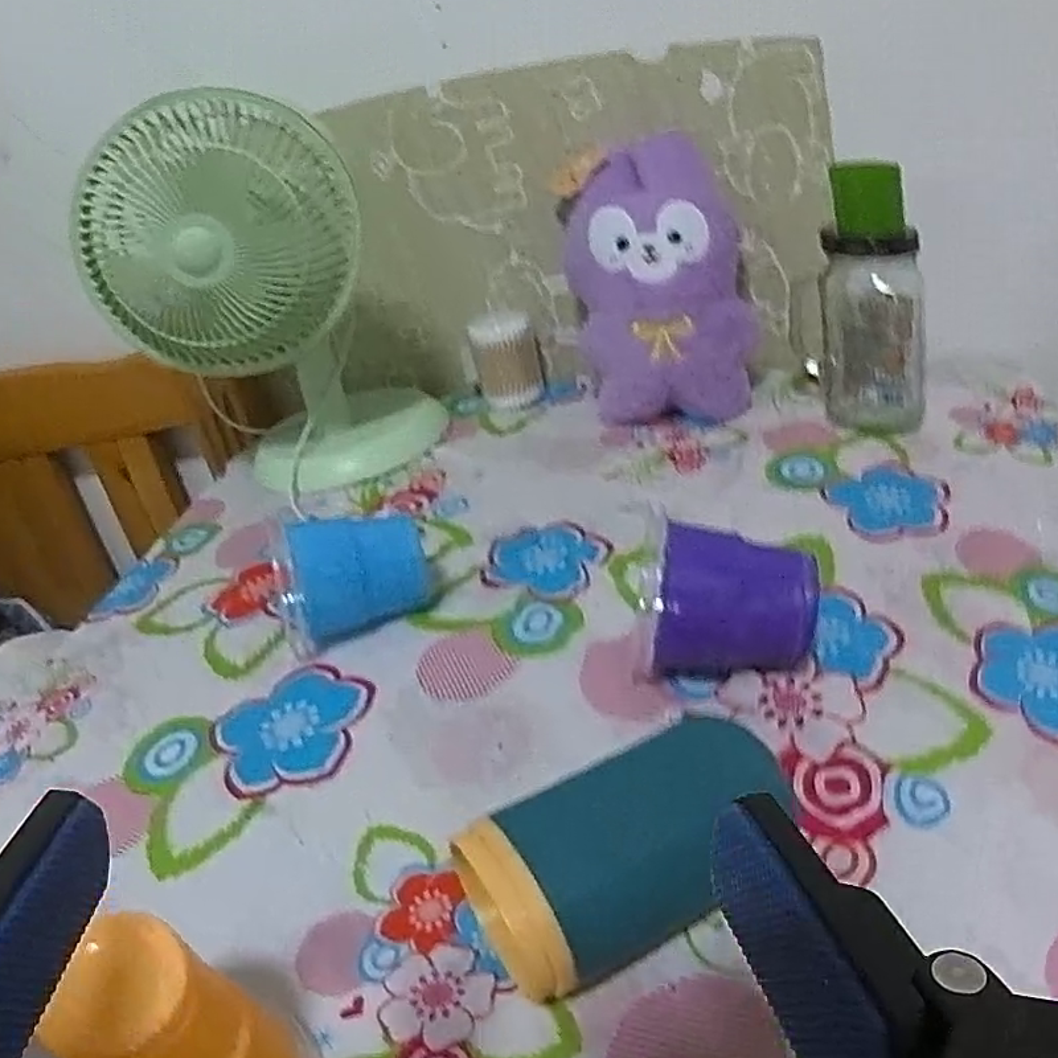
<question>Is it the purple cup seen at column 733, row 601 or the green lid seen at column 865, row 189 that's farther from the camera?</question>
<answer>The green lid, by depth.</answer>
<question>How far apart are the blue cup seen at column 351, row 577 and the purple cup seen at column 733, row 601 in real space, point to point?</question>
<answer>Somewhere around 196 millimetres.</answer>
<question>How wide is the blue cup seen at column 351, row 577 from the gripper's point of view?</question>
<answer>79 millimetres wide.</answer>
